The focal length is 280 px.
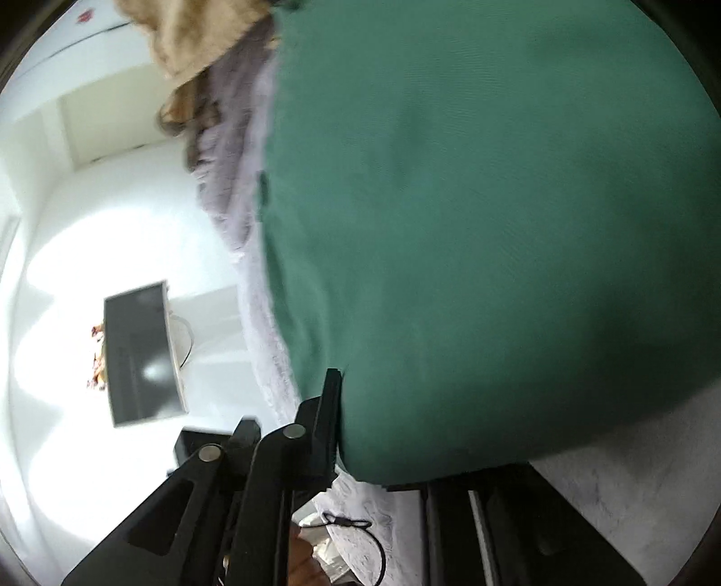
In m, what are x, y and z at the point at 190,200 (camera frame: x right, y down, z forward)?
(-1.225, -0.783, 1.686)

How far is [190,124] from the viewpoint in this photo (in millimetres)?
377

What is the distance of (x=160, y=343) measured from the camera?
116.2cm

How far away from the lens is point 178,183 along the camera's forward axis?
1720mm

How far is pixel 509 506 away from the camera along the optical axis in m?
0.049

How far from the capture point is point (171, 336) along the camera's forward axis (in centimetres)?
120.6

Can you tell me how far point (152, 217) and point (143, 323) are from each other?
84.5 cm

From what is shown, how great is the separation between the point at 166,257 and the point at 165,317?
43.6 centimetres

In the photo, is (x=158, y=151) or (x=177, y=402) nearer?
(x=177, y=402)

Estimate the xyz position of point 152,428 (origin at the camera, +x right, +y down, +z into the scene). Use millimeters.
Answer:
(-965, 574, 968)

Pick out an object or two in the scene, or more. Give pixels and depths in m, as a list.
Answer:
- dark screen (140,355): 1.085 m

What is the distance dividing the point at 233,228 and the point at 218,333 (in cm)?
98.1

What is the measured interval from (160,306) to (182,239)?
51.7 cm

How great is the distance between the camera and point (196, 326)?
132.2 cm

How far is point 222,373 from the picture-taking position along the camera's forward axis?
1270mm

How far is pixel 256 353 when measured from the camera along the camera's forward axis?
0.538 metres

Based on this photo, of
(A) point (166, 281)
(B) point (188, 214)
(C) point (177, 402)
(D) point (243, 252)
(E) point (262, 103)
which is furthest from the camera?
(B) point (188, 214)

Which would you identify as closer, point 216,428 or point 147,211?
point 216,428
